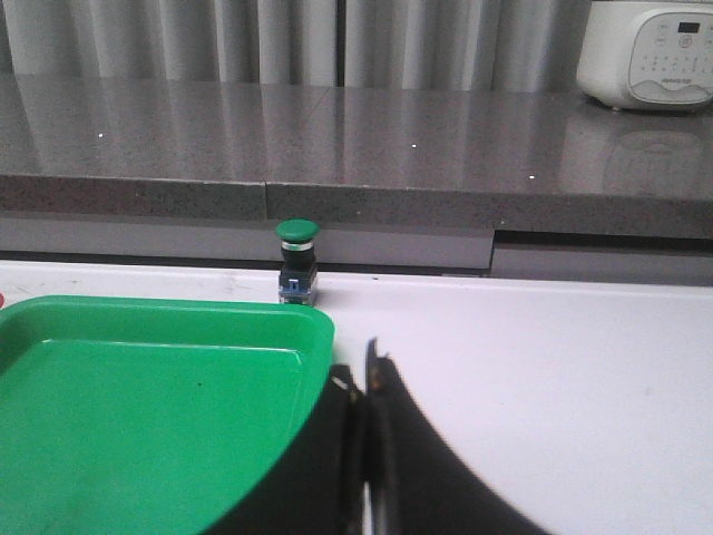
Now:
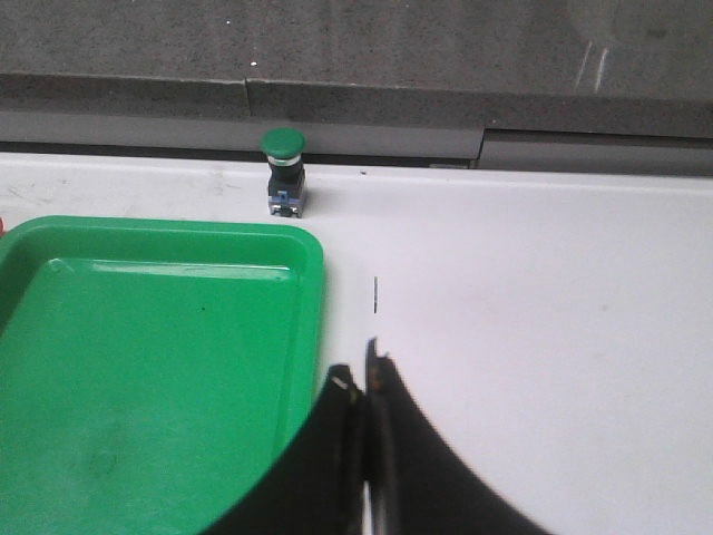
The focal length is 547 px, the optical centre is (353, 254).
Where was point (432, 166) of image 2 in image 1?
[445, 275]
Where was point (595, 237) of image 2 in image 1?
[623, 332]
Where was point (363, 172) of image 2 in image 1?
[375, 278]
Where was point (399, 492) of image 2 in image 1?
on the gripper
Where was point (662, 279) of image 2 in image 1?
[704, 367]
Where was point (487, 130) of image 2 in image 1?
[496, 234]
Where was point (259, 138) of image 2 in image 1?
[273, 241]
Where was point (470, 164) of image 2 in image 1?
[482, 273]
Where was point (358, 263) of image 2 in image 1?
hidden
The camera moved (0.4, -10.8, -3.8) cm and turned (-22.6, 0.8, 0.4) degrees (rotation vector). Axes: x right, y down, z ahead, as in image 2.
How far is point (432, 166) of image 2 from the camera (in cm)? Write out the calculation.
Same point in image 1: (445, 275)
Lens distortion: small
Corrected for the turn = (445, 275) rotated by (22.6, -0.8, -0.4) degrees = (442, 50)
Parallax in y = 50 − 166 = -116 px
Pixels from centre = 50 − 254 = -204 px
Depth = (focal length × move down − pixels from centre × move ahead) ÷ parallax = (547 × (-10.8) − (-204) × (-3.8)) ÷ (-116) = (-5907.6 − 775.2) ÷ (-116) = -6682.8 ÷ (-116) = 57.6 cm
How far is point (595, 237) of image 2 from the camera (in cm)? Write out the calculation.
Same point in image 1: (623, 332)
Lens distortion: small
Corrected for the turn = (623, 332) rotated by (22.6, -0.8, -0.4) degrees = (619, 111)
Parallax in y = 111 − 237 = -126 px
Pixels from centre = 111 − 254 = -143 px
Depth = (focal length × move down − pixels from centre × move ahead) ÷ parallax = (547 × (-10.8) − (-143) × (-3.8)) ÷ (-126) = (-5907.6 − 543.4) ÷ (-126) = -6451 ÷ (-126) = 51.2 cm
